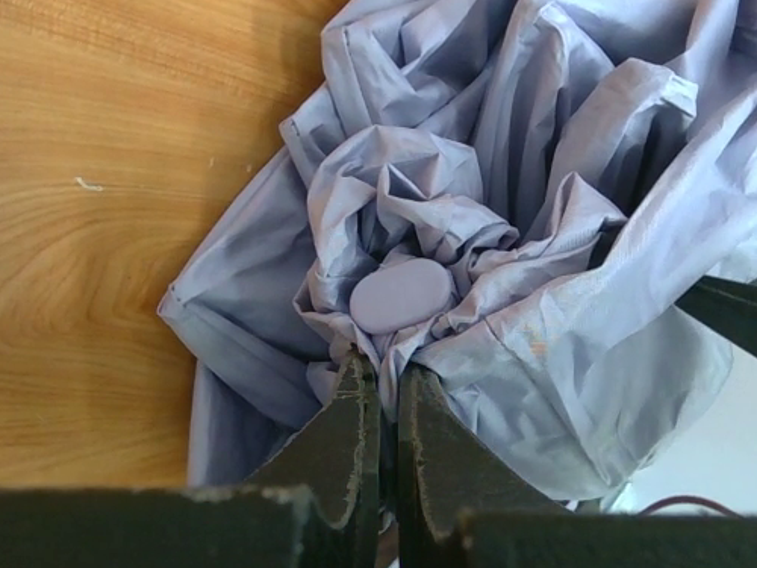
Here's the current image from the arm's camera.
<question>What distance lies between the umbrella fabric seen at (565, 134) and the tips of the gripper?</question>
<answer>Around 81 millimetres.</answer>
